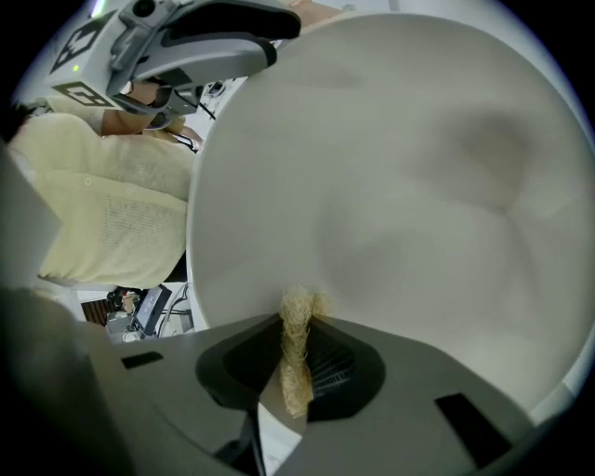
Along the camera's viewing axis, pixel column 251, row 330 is 74mm out.
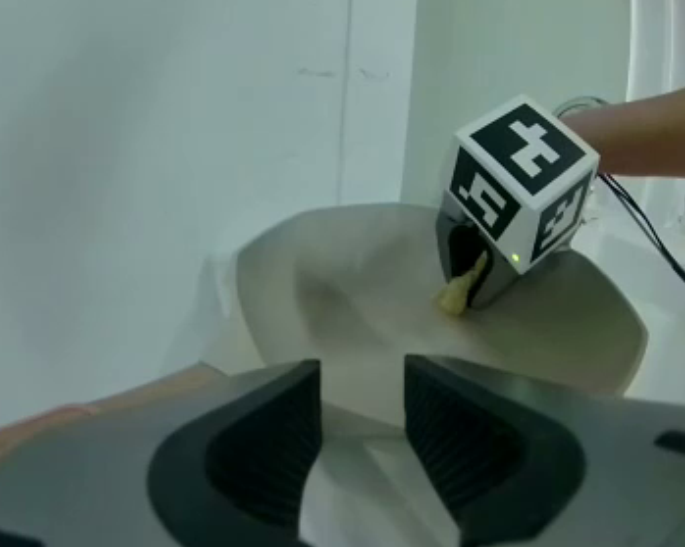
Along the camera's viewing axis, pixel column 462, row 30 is 442mm out.
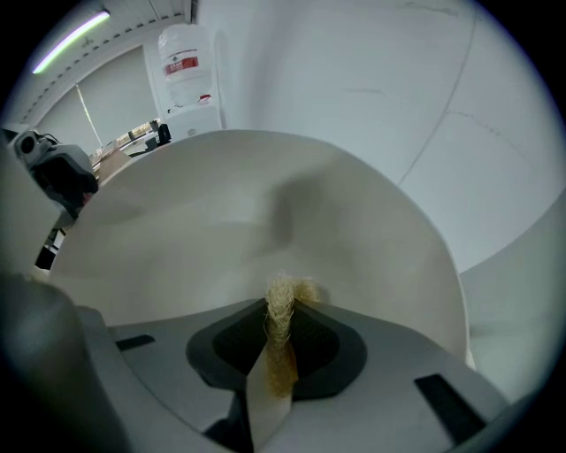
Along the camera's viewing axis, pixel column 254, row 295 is 122mm out.
